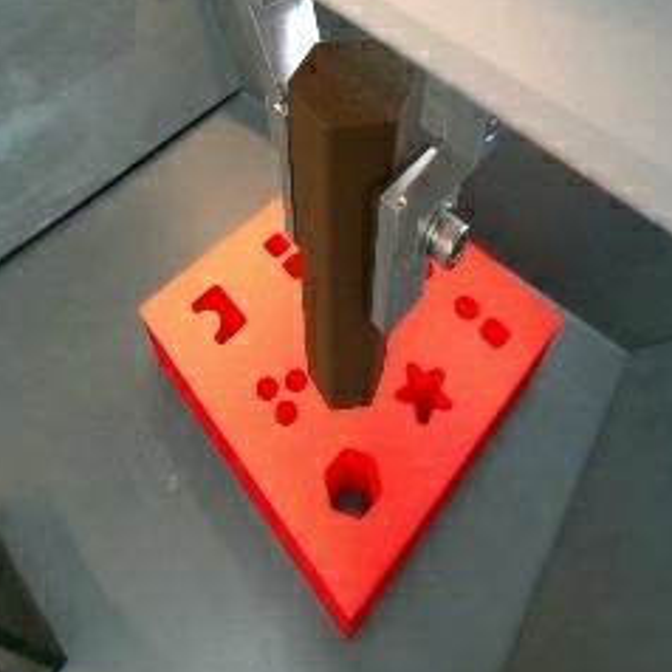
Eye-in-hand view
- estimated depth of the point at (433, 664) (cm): 27.1
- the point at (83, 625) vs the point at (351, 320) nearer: point at (351, 320)
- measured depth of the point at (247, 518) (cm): 31.2
